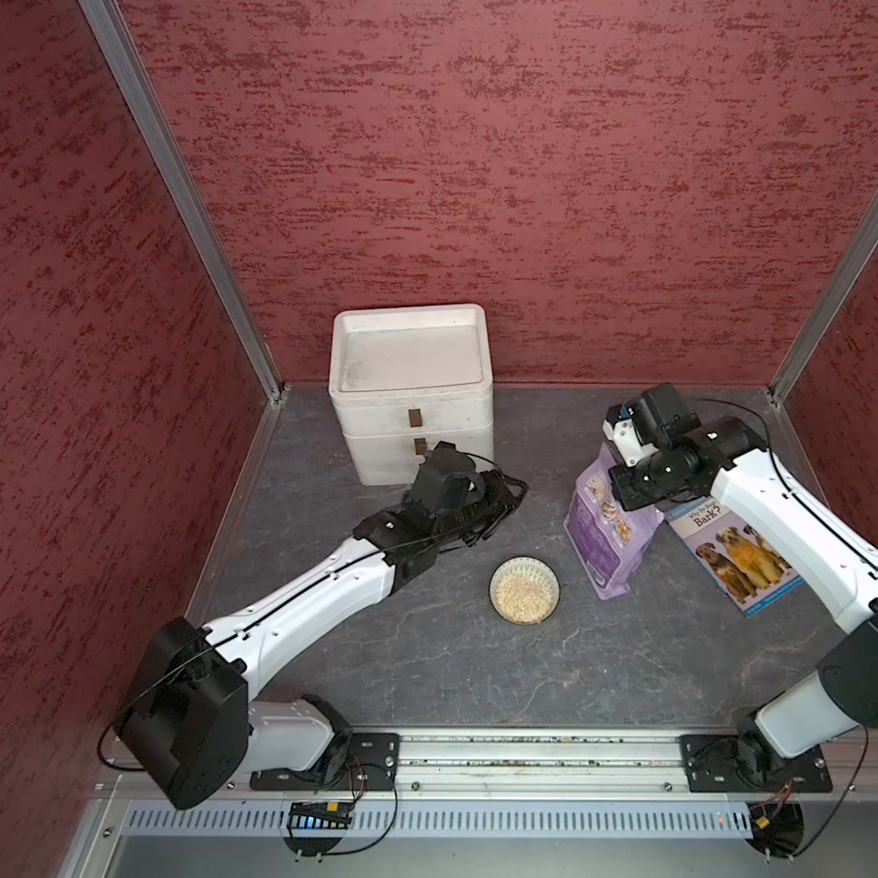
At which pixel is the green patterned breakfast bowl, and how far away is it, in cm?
(523, 590), 86.6 cm
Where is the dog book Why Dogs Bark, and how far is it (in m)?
(738, 572), 0.926 m
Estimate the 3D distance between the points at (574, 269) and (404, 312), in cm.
33.8
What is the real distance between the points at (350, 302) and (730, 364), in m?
0.86
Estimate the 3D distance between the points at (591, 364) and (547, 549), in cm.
46.4
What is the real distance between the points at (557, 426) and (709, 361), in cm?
38.6
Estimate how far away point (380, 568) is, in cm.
55.0
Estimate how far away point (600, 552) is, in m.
0.87
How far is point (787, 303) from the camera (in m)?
1.09
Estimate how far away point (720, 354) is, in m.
1.19
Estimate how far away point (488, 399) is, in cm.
90.7
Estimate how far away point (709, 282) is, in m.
1.05
